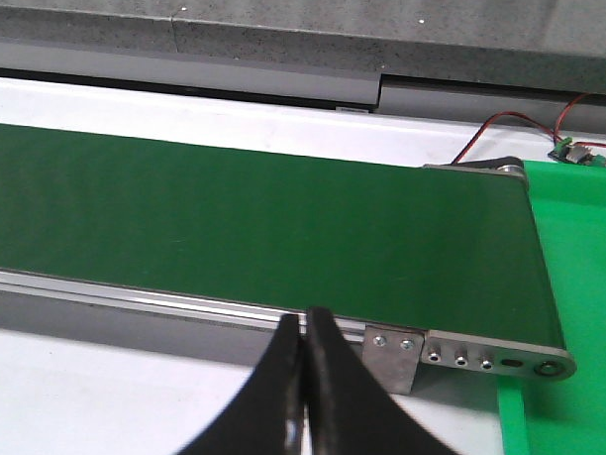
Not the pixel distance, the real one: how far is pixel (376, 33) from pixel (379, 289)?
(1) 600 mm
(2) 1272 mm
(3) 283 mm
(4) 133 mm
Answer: (3) 283 mm
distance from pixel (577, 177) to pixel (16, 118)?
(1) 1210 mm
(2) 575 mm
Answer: (2) 575 mm
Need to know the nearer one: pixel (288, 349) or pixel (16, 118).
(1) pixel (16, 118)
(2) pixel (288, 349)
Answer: (2) pixel (288, 349)
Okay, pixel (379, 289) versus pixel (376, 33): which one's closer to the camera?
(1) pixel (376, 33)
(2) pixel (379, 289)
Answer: (2) pixel (379, 289)
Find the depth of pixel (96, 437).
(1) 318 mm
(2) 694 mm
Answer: (1) 318 mm
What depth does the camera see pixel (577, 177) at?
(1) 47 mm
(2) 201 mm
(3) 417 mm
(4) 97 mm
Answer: (3) 417 mm
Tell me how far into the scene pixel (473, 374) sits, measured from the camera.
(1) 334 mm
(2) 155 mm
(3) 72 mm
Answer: (1) 334 mm
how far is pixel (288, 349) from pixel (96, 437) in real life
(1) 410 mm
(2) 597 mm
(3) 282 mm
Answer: (3) 282 mm
